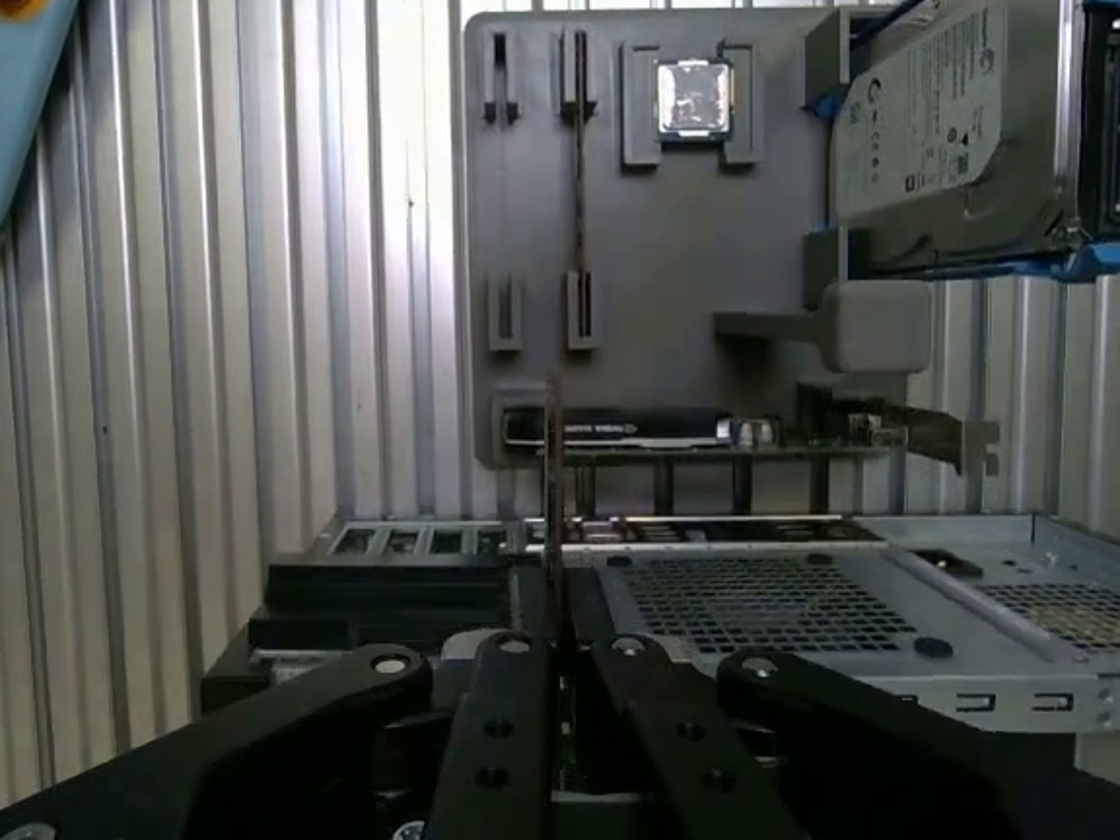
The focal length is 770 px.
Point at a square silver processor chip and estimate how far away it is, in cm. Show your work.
Position in the image: (695, 86)
Opposite edges: (694, 59), (694, 140)
Size in pixels = 140 - 59 = 81 px
True size ≈ 3.6 cm
Distance from the camera = focal length × true size / size in pixels = 770 × 3.6 / 81 = 34.2 cm
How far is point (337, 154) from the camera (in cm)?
36.6
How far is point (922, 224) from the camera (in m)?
0.285
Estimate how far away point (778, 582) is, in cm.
28.7
